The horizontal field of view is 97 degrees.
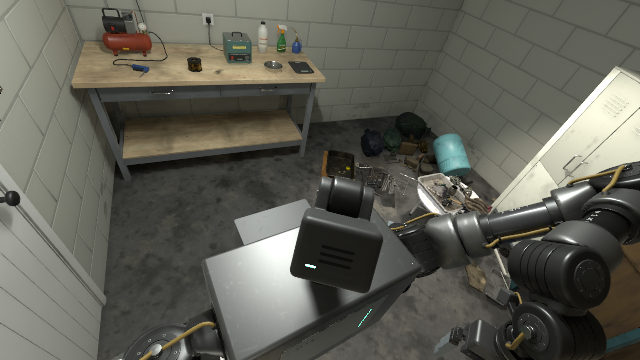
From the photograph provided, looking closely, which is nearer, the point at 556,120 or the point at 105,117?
the point at 105,117

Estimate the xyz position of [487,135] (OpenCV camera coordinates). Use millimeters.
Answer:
(1859, -494, 3149)

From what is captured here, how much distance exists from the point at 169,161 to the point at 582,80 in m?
3.61

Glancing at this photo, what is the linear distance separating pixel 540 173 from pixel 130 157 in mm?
3209

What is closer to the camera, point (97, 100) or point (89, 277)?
point (89, 277)

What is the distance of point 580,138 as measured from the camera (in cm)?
192.6

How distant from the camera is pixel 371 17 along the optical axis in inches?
112.21

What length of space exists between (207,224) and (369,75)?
242.5 centimetres

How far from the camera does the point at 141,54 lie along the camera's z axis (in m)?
2.10

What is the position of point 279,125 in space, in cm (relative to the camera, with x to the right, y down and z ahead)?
(-41.4, -55.8, 290.4)

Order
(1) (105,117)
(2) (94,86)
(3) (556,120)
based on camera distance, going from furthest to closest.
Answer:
(3) (556,120)
(1) (105,117)
(2) (94,86)

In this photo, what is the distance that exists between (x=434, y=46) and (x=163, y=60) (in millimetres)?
2949

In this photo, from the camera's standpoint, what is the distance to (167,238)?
2063mm

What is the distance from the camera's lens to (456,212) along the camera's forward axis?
215.8 centimetres

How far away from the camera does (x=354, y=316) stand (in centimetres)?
50.1

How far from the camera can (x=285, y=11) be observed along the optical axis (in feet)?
8.20

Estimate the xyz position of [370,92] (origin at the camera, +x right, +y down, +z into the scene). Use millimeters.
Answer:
(627, -1087, 3523)

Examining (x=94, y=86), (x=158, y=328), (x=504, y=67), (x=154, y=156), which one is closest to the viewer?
(x=158, y=328)

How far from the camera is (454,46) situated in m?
3.35

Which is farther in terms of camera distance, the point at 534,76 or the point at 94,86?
the point at 534,76

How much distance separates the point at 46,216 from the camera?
124.5 centimetres

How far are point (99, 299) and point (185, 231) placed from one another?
2.091ft

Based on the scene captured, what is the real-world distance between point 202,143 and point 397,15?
234.7cm
